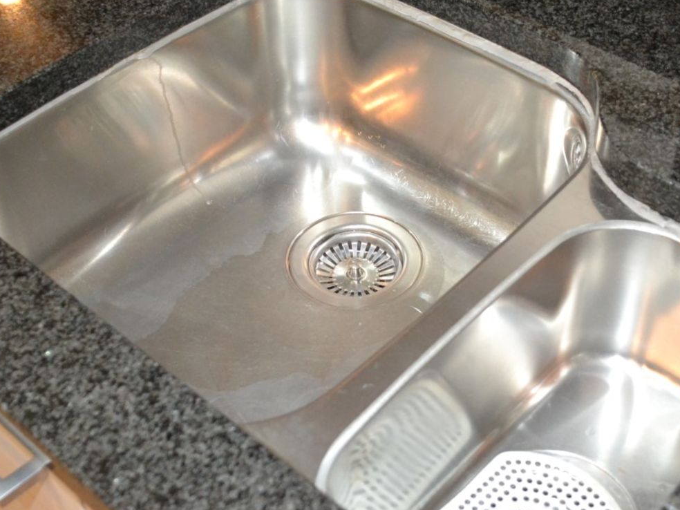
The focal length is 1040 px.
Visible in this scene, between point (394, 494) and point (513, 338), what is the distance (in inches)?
6.2

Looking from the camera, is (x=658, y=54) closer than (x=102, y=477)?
No

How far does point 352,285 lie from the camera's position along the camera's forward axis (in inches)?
39.8

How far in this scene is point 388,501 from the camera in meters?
0.78

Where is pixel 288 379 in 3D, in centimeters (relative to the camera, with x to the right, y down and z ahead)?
(-4, 11, 92)

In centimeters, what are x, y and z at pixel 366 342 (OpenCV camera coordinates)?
(2, 8, 95)

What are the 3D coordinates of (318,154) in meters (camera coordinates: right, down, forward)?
(-0.02, -0.11, 1.12)

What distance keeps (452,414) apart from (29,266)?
1.09ft

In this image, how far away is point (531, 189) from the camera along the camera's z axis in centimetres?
100

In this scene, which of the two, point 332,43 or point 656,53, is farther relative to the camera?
point 332,43

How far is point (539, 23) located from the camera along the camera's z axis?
0.93 metres

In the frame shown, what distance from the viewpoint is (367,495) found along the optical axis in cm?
76

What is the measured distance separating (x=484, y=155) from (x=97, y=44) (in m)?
0.38

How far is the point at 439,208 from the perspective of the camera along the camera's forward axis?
41.6 inches

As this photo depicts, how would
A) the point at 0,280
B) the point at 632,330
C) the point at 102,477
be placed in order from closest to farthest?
the point at 102,477 < the point at 0,280 < the point at 632,330

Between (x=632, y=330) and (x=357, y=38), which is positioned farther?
(x=357, y=38)

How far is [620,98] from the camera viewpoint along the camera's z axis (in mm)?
851

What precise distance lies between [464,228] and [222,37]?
0.31 m

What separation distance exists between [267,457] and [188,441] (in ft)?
0.16

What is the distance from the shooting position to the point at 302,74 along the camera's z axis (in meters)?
1.10

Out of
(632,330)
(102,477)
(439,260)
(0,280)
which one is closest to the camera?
(102,477)

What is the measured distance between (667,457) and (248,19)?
584 mm

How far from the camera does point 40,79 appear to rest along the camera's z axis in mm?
908
